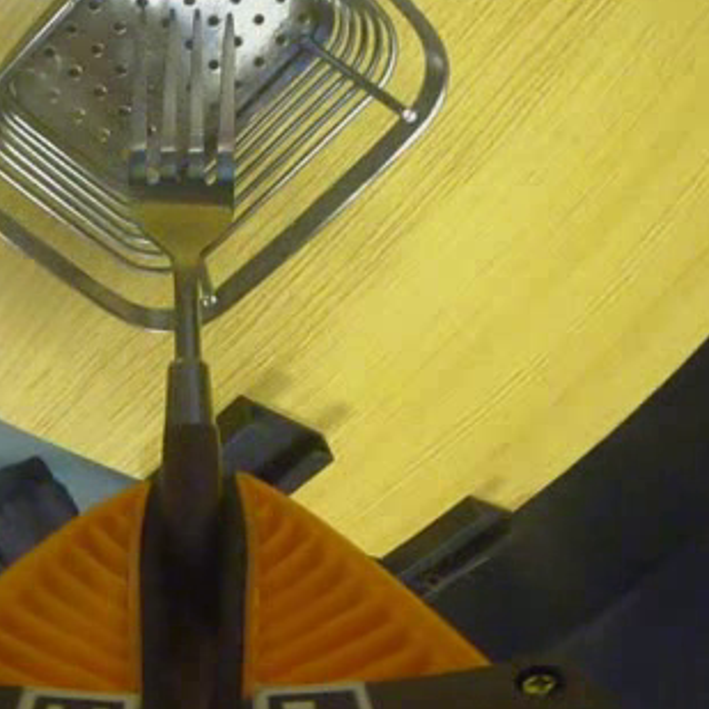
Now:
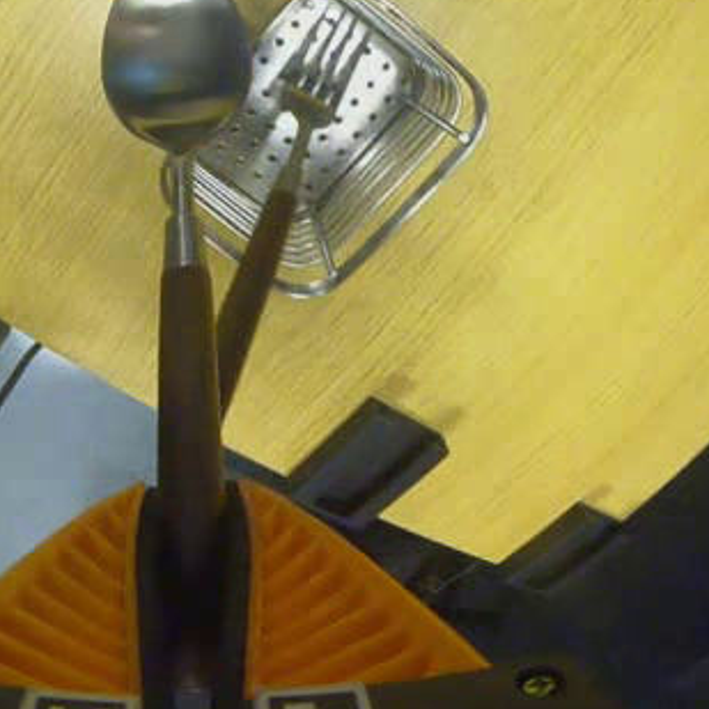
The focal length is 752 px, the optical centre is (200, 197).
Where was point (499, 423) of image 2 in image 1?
[390, 420]
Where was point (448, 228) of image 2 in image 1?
[348, 194]
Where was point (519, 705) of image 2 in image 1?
on the gripper
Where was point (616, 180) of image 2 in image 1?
[544, 149]
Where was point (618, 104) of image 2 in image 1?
[556, 60]
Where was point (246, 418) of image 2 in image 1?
[89, 425]
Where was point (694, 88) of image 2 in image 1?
[641, 47]
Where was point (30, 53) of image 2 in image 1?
out of view
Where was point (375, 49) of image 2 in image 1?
out of view
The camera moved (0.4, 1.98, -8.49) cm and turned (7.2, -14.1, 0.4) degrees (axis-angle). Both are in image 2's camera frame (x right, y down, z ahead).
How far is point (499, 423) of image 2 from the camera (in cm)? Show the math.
In image 1: (390, 420)
Lens distortion: too large to triangulate
Depth by eye ~ 37.3 cm
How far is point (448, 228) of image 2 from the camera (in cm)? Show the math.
In image 1: (348, 194)
Lens distortion: too large to triangulate
Depth by eye ~ 34.9 cm
